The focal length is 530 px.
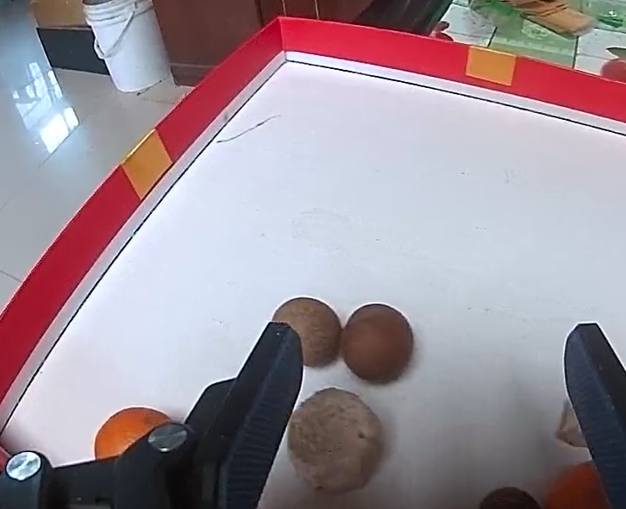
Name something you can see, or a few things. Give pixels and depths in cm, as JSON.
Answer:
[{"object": "pale round fruit", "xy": [335, 438], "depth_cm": 14.2}, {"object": "red tray", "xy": [197, 102], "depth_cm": 24.7}]

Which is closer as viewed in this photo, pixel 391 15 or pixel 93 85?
pixel 391 15

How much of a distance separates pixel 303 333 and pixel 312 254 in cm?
4.7

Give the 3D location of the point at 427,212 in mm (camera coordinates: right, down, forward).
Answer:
(47, -17, 215)

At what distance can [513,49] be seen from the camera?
30.8 cm

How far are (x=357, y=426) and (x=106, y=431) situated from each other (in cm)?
7.4

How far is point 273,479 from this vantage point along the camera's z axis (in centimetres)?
15.7

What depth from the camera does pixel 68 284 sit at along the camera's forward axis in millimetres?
200

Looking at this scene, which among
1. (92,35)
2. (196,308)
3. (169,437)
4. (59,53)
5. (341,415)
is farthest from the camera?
(59,53)

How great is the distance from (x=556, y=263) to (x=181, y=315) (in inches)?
5.74

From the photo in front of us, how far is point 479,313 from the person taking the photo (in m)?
0.182

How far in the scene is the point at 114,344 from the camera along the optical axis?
7.65 inches

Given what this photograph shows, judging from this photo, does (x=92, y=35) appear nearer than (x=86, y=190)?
No

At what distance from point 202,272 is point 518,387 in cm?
12.6

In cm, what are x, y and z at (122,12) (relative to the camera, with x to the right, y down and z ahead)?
(-68.2, -77.6, 159.1)

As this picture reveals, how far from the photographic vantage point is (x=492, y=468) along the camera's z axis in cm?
14.8

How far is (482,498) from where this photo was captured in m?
0.143

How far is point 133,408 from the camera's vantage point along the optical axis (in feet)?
0.502
